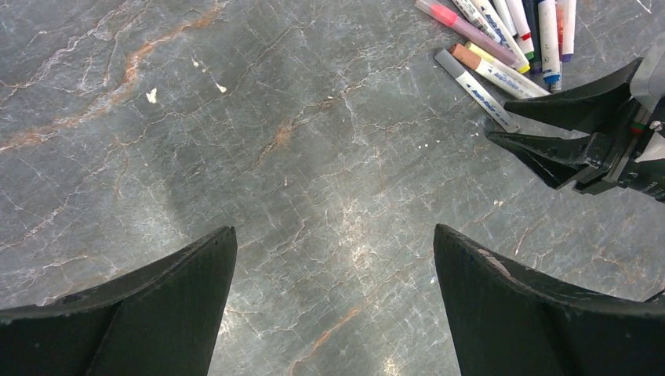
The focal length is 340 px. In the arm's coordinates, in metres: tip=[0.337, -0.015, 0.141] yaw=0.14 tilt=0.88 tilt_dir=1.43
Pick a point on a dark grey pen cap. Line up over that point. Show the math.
Dark grey pen cap: at (444, 58)
Going straight down, the gripper lands at: (284, 204)
Error right in the image ≈ 0.150 m
Error up in the image ≈ 0.130 m
Image right, in the arm's axes = (cos(yaw), sin(yaw)) = (cos(0.14), sin(0.14)) = (0.990, 0.140)
Image up, in the arm's axes = (-sin(yaw), cos(yaw)) = (-0.140, 0.990)
Move = error right × image right + error up × image up = 0.150 × (0.990, 0.140) + 0.130 × (-0.140, 0.990) = (0.130, 0.150) m
New position = tip + move = (0.337, -0.015) + (0.130, 0.150) = (0.467, 0.135) m
Distance to move = √(0.130² + 0.150²) = 0.198 m
Already lined up (within 0.02 m)? 0.198 ≥ 0.02, so no
